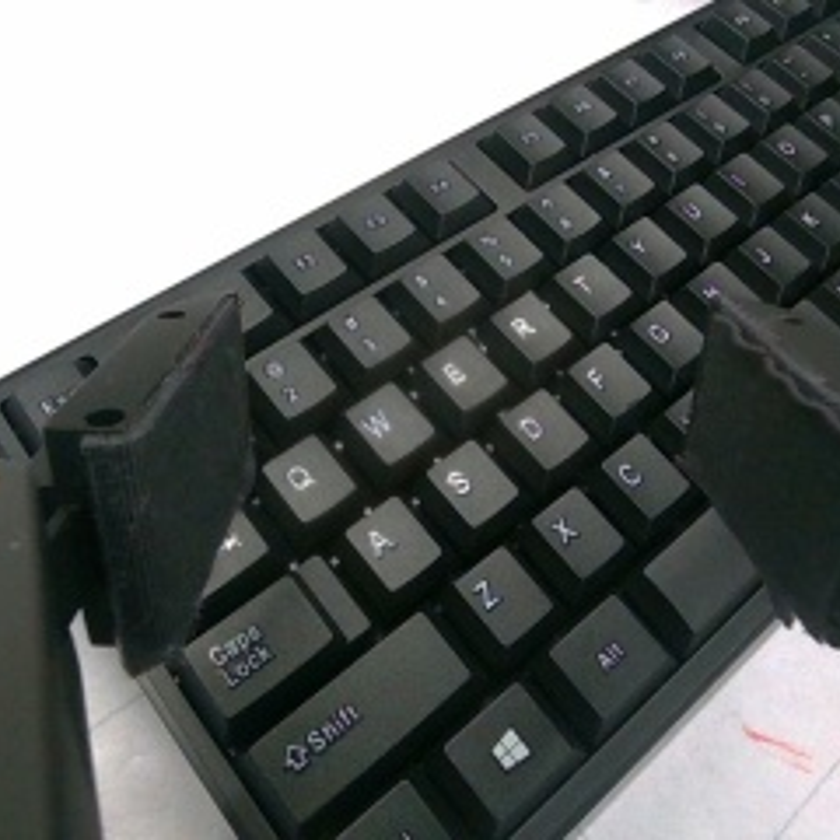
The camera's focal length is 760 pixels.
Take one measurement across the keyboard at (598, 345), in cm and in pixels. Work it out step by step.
Real span: about 13.0 cm
Edge pixels: (480, 127), (755, 634)
Span in the image = sqrt((755 - 480)^2 + (634 - 127)^2) = 577 px
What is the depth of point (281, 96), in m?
0.215
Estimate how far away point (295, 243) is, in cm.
16.3
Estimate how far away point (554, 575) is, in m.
0.138
